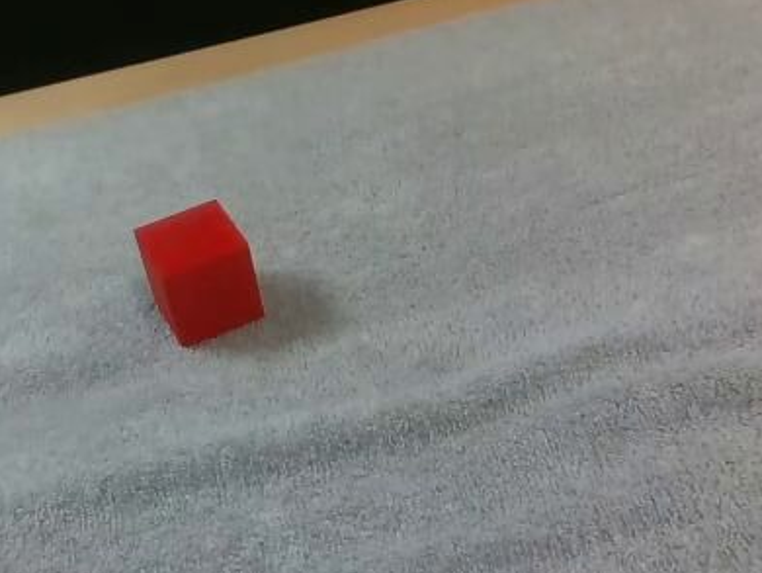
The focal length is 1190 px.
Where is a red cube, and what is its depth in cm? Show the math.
Pixel: (196, 253)
Edges: (179, 214), (223, 331)
Size in the image = sqrt((223 - 179)**2 + (331 - 214)**2) = 125 px
Physical size ~ 5.1 cm
Depth = focal length * physical size / size in the image = 1190 * 5.1 / 125 = 48.6 cm
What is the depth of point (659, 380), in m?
0.445
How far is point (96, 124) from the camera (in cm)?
63.6
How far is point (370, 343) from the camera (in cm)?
48.1
